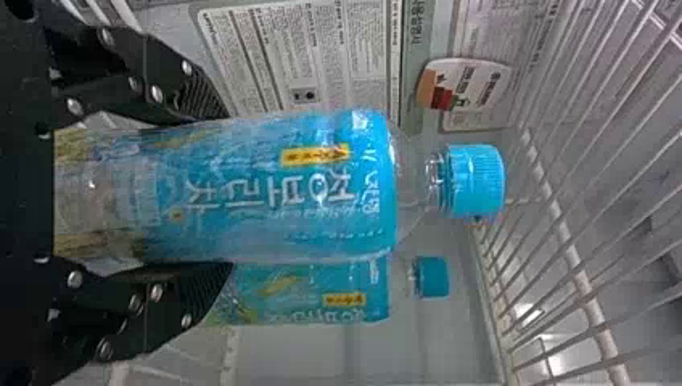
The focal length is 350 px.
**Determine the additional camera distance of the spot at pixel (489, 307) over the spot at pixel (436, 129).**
5.9 cm

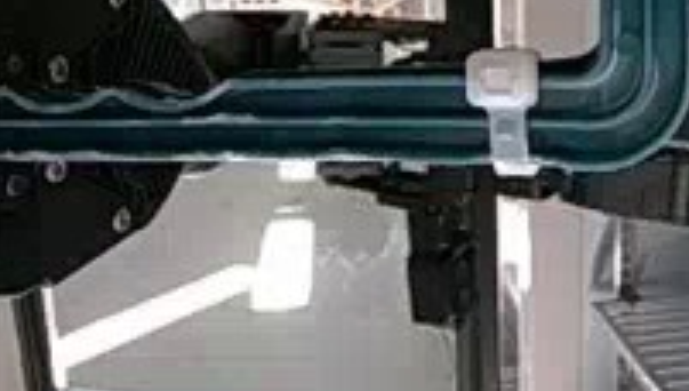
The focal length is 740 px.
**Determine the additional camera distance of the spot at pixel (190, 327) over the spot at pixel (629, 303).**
16.5 cm

